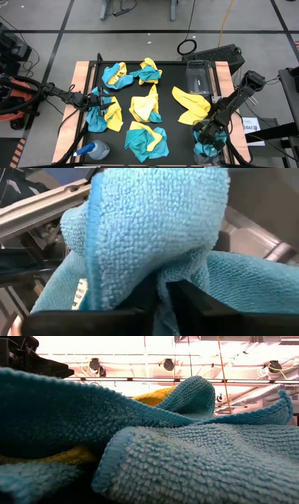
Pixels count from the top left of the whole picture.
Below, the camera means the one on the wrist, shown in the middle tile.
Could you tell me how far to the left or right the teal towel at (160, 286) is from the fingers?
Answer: Left: 5 millimeters
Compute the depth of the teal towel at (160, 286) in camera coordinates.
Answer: 82 millimeters
